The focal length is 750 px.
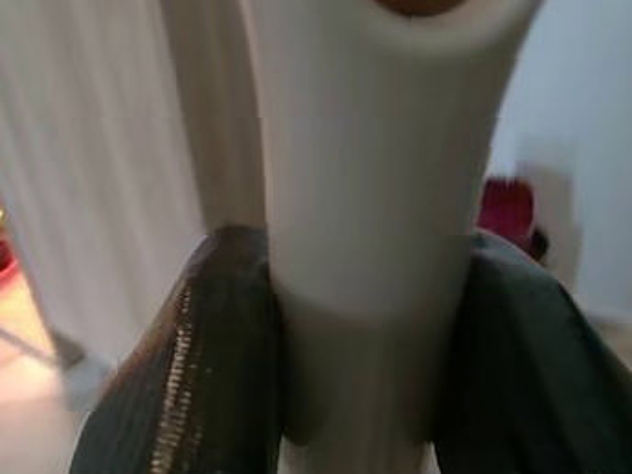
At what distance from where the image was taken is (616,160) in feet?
3.034

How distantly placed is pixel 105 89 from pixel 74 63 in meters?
0.043

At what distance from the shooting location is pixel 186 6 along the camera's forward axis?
622 millimetres

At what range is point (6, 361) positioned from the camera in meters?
1.218

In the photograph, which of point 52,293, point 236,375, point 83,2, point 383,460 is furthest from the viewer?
point 52,293

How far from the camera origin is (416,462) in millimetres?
98

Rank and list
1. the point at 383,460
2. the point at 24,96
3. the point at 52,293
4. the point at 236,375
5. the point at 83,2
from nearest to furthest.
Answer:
the point at 236,375
the point at 383,460
the point at 83,2
the point at 24,96
the point at 52,293

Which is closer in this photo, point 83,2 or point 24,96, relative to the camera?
point 83,2

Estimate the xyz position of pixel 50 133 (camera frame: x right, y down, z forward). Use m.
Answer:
(-0.294, -0.115, 0.819)

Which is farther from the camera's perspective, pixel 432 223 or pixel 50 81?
pixel 50 81

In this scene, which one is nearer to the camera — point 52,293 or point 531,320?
point 531,320

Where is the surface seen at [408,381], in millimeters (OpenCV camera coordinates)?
(10, 16, 82)

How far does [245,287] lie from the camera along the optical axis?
73 millimetres

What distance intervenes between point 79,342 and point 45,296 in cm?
8.5

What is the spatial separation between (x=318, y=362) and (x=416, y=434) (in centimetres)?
2.1

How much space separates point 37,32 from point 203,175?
222 mm

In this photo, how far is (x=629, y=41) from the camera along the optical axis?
84.5cm

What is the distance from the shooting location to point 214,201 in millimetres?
737

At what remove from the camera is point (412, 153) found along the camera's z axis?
0.209ft

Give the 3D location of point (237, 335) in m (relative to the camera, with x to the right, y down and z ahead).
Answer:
(-0.007, 0.009, 0.067)

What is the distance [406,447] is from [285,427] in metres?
0.017

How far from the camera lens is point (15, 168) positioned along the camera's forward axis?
35.65 inches

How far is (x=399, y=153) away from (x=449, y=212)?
1.2 centimetres
